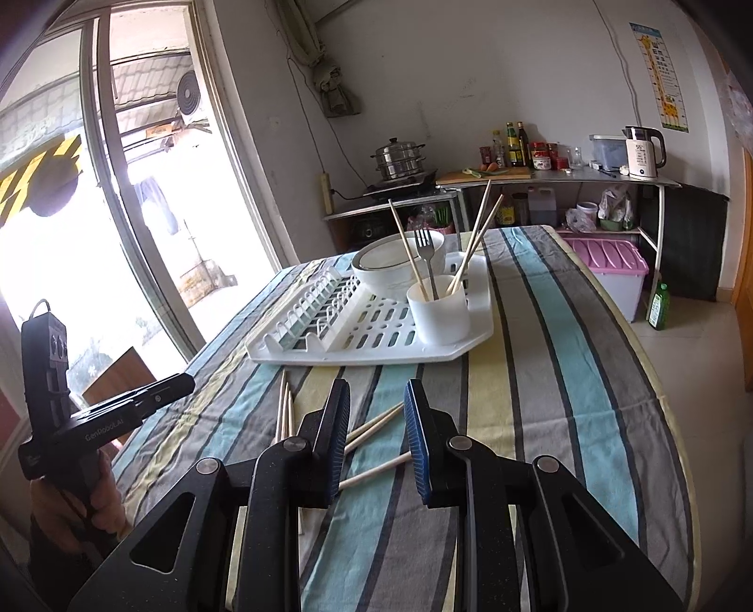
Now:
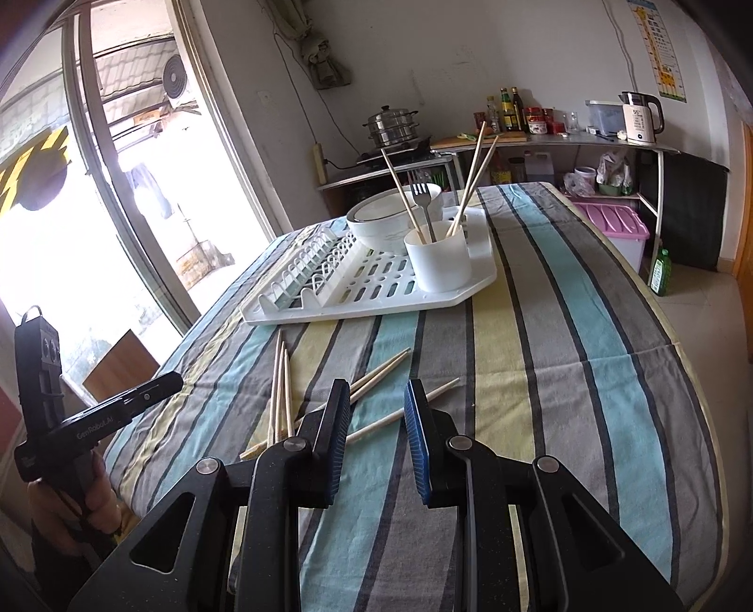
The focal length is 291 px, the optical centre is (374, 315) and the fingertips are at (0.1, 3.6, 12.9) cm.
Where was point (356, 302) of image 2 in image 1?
[358, 350]
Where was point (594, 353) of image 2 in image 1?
[579, 409]
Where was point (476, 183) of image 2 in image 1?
[479, 239]
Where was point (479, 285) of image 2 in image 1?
[476, 341]
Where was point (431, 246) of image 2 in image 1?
[433, 303]
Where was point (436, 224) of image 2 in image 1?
[437, 278]
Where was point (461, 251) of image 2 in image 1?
[461, 307]
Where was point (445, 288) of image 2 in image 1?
[443, 342]
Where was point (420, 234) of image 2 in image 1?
[422, 288]
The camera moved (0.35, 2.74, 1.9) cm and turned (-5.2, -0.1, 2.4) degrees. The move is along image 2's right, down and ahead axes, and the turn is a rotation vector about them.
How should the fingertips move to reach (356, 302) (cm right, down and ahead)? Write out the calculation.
Match in image 1: (358, 350)
Lens distortion: small
Corrected for the turn = (358, 350) rotated by (5.2, 0.1, -2.4) degrees = (360, 324)
Shift in y = 324 − 302 = 22 px
Pixels from centre = 324 − 315 = 9 px
Depth = (focal length × move down − pixels from centre × move ahead) ÷ shift = (291 × 2.74 − 9 × 1.9) ÷ 22 = (797.34 − 17.1) ÷ 22 = 780.24 ÷ 22 = 35.5 cm
Right of the camera = (x − centre x) × depth ÷ focal length = (356 − 374) × 35.5 ÷ 291 = -2.2 cm
Down from the camera = (y − centre y) × depth ÷ focal length = (302 − 315) × 35.5 ÷ 291 = -1.6 cm
Offset = (right, down, depth) − fingertips = (-2.2, -1.6, 35.5) − (0.1, 3.6, 12.9) = (-2.3, -5.2, 22.6) cm
If I closed now, would that point be between the fingertips? no
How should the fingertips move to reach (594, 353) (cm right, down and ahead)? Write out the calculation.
Match in image 1: (579, 409)
Lens distortion: too large to triangulate
Depth ≈ 19.8 cm
Right of the camera ≈ 19.2 cm
Down from the camera ≈ 3.3 cm
Offset = (right, down, depth) − fingertips = (19.2, 3.3, 19.8) − (0.1, 3.6, 12.9) = (19.1, -0.3, 6.9) cm
If I closed now, would that point be between the fingertips? no
